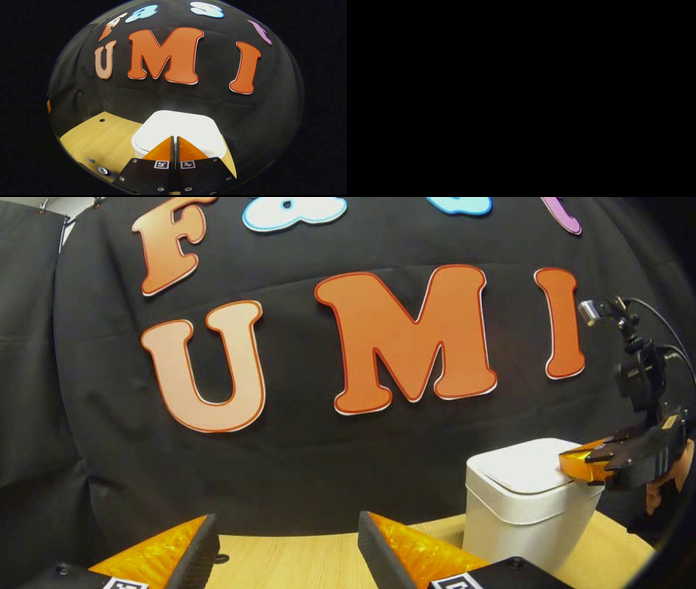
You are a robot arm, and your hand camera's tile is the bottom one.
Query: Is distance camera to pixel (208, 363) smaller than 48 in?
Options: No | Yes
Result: Yes
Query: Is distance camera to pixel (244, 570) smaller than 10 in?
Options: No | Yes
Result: No
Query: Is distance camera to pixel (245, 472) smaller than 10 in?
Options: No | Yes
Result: No
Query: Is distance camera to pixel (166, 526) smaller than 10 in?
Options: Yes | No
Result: No
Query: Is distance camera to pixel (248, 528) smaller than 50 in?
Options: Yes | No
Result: Yes
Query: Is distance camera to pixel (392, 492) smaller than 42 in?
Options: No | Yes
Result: Yes
